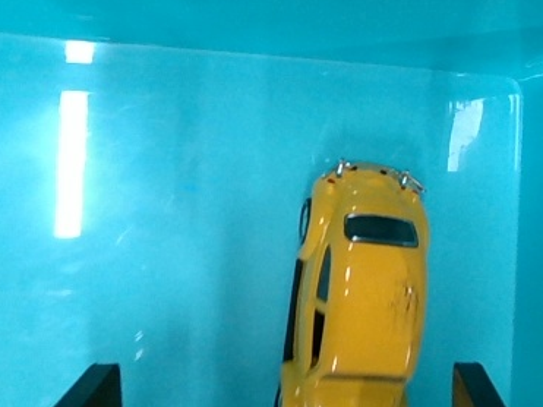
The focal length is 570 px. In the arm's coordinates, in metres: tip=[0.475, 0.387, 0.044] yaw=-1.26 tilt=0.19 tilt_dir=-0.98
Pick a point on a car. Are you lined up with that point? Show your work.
Car: at (356, 315)
Where the gripper would land: (273, 326)
Offset right in the image ≈ 0.023 m
Offset up in the image ≈ 0.014 m
Image right, in the arm's axes = (cos(yaw), sin(yaw)) = (cos(-1.26), sin(-1.26)) = (0.306, -0.952)
Image up, in the arm's axes = (-sin(yaw), cos(yaw)) = (0.952, 0.306)
Move = offset right × image right + offset up × image up = 0.023 × (0.306, -0.952) + 0.014 × (0.952, 0.306) = (0.020, -0.018) m
Goal = tip + move = (0.475, 0.387) + (0.020, -0.018) = (0.495, 0.369) m
Distance to move = √(0.020² + (-0.018)²) = 0.027 m
Lined up (within 0.02 m)? 0.027 ≥ 0.02, so no
